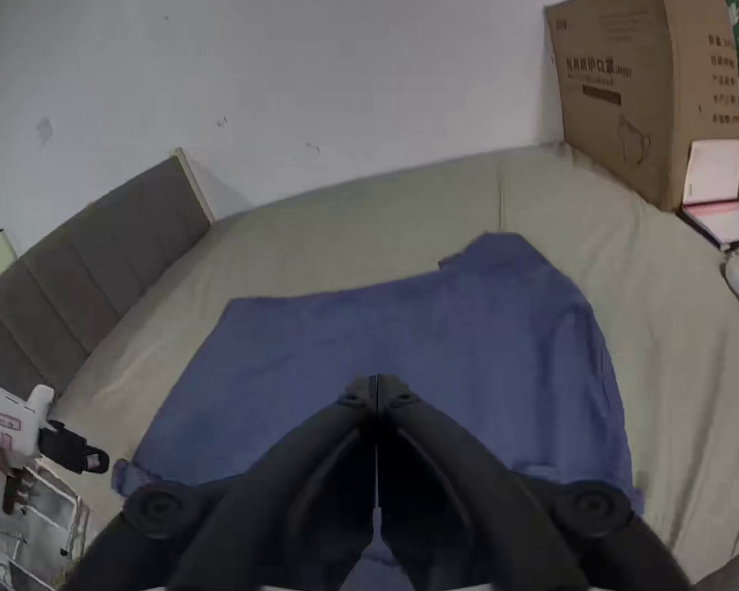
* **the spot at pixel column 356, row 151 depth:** 1040 millimeters.
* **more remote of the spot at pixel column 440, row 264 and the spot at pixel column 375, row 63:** The spot at pixel column 375, row 63.
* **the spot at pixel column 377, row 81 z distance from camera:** 868 millimeters.
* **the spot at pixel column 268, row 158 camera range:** 1095 millimeters.
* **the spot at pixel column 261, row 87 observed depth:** 912 millimeters.
